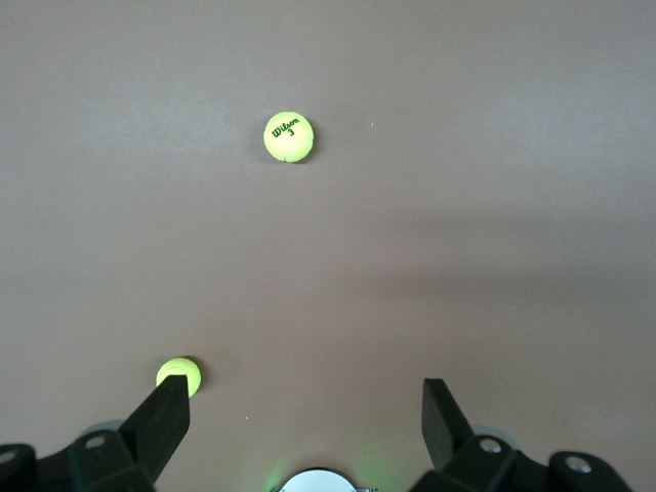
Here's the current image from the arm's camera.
The distance from the camera to the point at (x=562, y=260) comes out to 630 millimeters.
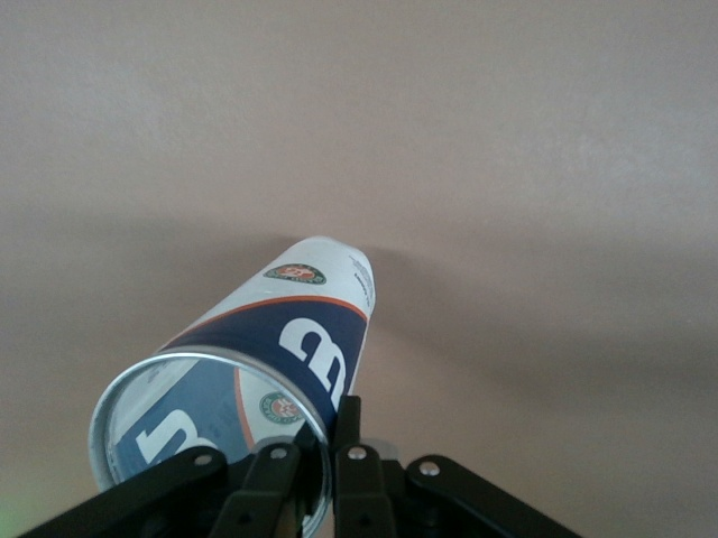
The distance from the camera to the point at (x=125, y=165) comes out to 376 millimeters.
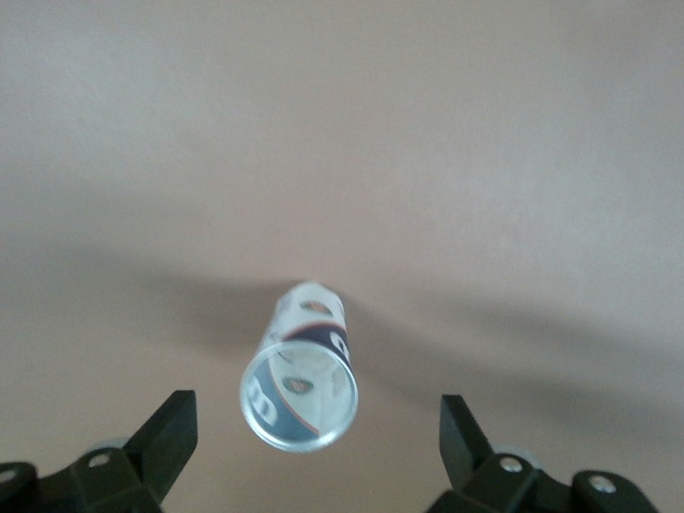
The distance from the camera to the point at (x=439, y=74) comes out to 438 millimeters.
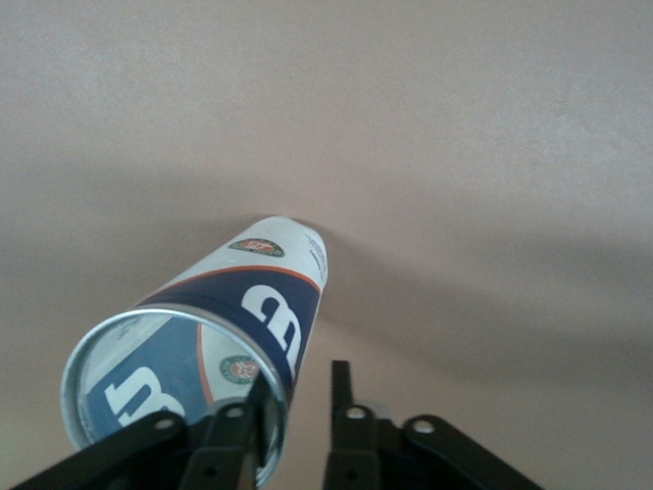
The distance from the camera to the point at (x=504, y=217) comes out to 306 millimeters.
